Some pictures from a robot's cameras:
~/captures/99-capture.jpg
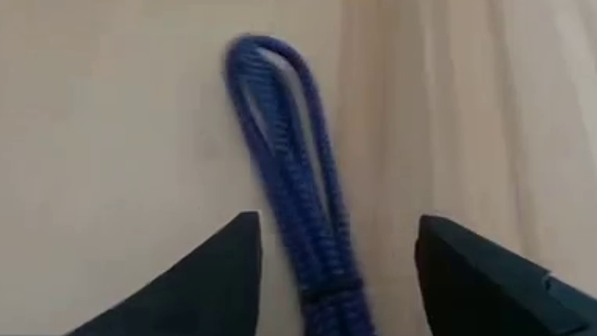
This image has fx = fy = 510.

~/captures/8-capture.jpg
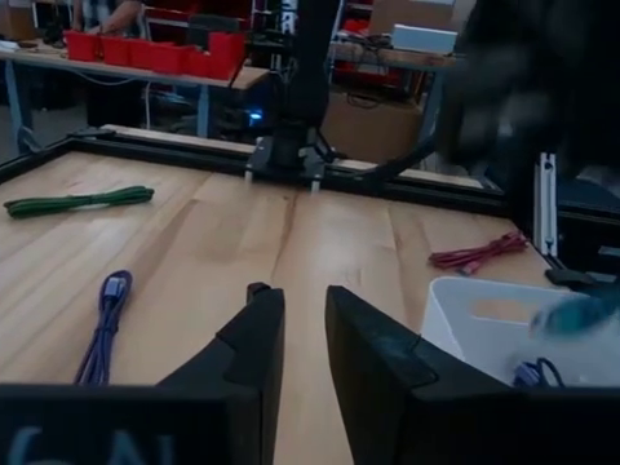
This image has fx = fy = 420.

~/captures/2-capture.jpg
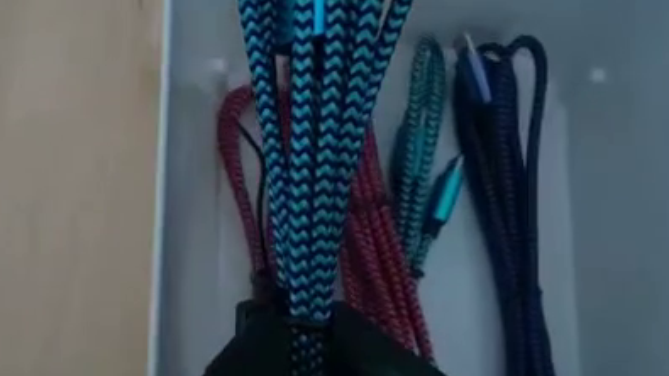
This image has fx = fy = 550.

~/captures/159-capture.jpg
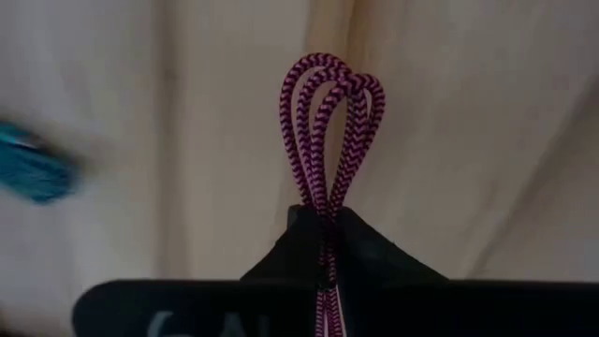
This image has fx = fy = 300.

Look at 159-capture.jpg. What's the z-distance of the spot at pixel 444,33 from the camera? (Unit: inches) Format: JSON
{"estimate_in": 4.0}
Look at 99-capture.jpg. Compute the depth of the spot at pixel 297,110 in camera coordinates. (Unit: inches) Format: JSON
{"estimate_in": 5.4}
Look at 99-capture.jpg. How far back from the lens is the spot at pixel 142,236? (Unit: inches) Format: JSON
{"estimate_in": 4.7}
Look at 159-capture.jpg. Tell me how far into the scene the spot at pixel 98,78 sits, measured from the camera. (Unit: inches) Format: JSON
{"estimate_in": 5.0}
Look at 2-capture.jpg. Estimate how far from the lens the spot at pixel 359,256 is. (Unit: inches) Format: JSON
{"estimate_in": 7.3}
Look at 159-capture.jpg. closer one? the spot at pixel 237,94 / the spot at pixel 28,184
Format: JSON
{"estimate": "spot at pixel 237,94"}
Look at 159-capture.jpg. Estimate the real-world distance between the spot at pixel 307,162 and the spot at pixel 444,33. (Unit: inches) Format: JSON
{"estimate_in": 2.5}
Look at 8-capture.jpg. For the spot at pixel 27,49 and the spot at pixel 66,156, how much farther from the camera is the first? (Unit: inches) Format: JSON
{"estimate_in": 53.5}
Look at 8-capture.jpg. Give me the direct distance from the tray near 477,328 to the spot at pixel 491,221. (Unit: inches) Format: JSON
{"estimate_in": 13.8}
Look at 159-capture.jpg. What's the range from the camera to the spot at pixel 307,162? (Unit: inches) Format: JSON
{"estimate_in": 4.0}
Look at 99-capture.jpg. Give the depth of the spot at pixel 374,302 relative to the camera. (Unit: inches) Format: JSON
{"estimate_in": 4.7}
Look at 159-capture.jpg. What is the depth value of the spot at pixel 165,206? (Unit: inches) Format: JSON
{"estimate_in": 6.1}
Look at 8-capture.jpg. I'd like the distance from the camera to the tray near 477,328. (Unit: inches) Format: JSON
{"estimate_in": 14.1}
